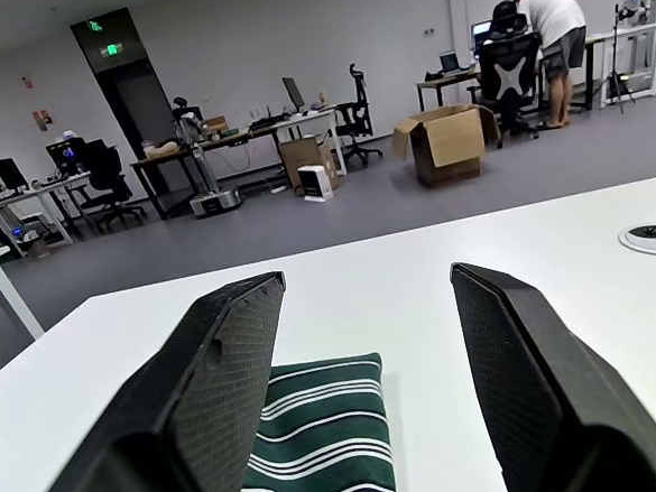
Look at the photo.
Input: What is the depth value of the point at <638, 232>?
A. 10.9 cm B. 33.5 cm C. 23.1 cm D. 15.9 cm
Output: B
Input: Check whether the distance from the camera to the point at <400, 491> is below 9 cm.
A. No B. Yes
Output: A
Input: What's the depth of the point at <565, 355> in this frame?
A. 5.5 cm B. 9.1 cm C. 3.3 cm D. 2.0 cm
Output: A
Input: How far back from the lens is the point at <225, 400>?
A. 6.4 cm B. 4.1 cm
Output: A
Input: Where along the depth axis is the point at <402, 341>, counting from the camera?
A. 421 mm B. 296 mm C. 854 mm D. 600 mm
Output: B
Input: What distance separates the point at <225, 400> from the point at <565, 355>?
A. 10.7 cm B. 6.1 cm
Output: B
